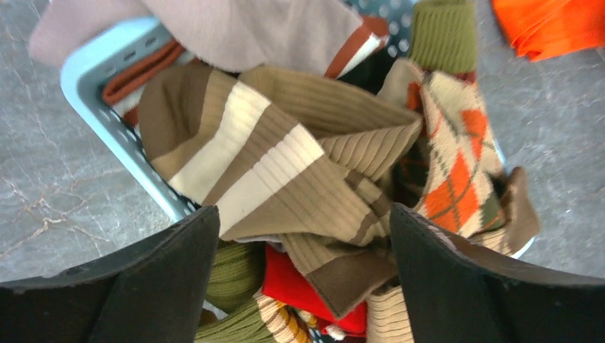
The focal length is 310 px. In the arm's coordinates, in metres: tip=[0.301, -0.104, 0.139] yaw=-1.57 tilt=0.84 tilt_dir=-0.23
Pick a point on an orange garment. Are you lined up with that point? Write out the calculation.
Orange garment: at (551, 28)
Going straight down, the gripper lands at: (291, 201)
Gap right in the image ≈ 0.305 m
Gap up in the image ≈ 0.159 m
Image right, in the arm's axes = (cos(yaw), sin(yaw)) = (cos(-1.57), sin(-1.57)) = (0.001, -1.000)
Image up, in the arm's axes = (-sin(yaw), cos(yaw)) = (1.000, 0.001)
Move = gap right × image right + gap up × image up = 0.305 × (0.001, -1.000) + 0.159 × (1.000, 0.001) = (0.159, -0.305) m
Target = tip + move = (0.301, -0.104) + (0.159, -0.305) = (0.460, -0.409) m
Length of the move = √(0.159² + (-0.305)²) = 0.344 m
Lined up (within 0.02 m)? 0.344 ≥ 0.02, so no
